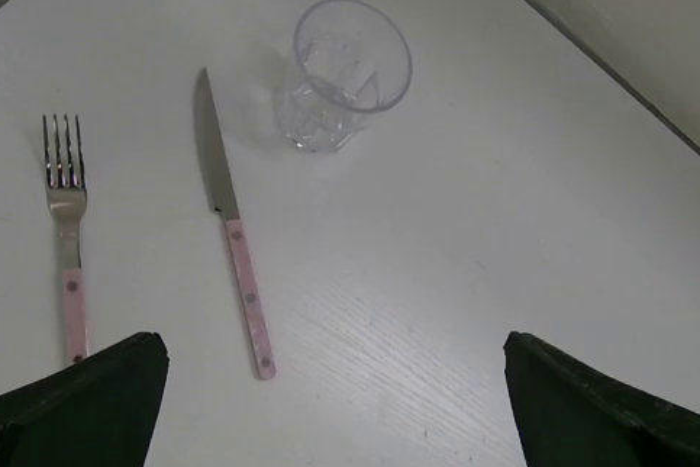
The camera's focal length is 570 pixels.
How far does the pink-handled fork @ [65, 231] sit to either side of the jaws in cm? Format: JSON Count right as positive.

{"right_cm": -18.2}

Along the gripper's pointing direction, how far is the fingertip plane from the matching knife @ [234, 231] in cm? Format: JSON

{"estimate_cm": 20.2}

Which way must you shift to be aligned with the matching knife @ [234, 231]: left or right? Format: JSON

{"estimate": "left"}

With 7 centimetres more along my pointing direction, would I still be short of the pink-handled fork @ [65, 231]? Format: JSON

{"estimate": true}

